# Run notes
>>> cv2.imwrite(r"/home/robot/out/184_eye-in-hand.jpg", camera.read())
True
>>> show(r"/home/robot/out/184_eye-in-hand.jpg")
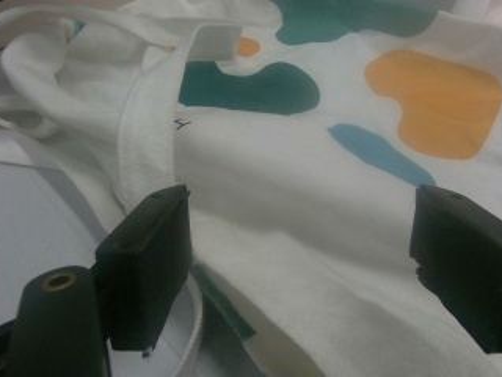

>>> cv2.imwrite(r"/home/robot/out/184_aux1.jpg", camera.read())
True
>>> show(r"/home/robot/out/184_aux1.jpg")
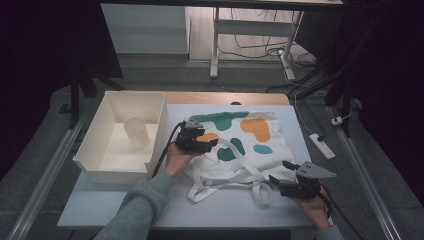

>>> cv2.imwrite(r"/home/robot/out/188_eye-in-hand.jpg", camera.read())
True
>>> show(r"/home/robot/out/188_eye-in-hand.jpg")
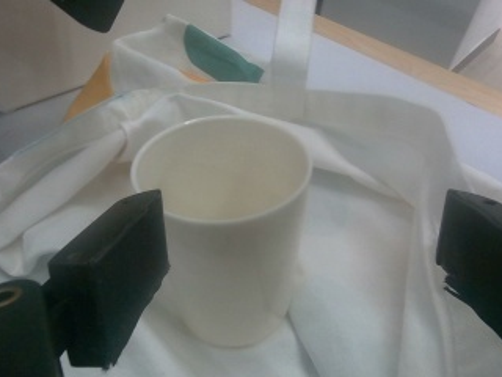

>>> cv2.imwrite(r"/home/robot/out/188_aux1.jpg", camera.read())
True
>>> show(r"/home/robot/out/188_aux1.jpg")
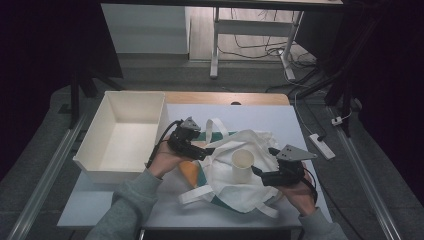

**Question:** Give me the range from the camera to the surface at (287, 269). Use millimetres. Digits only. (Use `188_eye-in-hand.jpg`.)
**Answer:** 164

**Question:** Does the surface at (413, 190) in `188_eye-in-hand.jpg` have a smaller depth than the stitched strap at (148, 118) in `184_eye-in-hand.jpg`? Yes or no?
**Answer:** No

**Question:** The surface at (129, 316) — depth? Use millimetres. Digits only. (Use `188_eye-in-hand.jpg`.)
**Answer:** 72

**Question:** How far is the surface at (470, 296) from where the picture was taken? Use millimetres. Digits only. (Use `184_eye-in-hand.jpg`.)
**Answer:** 71

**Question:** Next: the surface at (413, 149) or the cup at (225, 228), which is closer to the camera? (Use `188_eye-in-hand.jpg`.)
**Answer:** cup at (225, 228)

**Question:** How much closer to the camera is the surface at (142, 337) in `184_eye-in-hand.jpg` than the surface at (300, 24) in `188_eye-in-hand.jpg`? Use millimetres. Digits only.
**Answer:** 145

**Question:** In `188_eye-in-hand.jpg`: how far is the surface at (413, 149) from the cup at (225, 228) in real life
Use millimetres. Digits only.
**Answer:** 149

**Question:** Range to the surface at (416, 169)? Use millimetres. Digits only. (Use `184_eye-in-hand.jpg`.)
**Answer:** 201

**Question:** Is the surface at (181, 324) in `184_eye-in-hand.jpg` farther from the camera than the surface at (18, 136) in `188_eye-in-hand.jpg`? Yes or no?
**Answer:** No

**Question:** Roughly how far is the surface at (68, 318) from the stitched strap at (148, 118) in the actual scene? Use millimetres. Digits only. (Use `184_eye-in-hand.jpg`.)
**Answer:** 93

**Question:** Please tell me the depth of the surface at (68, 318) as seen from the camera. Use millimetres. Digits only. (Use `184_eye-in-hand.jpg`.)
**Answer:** 57

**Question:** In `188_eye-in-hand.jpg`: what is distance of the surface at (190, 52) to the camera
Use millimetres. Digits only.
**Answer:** 310

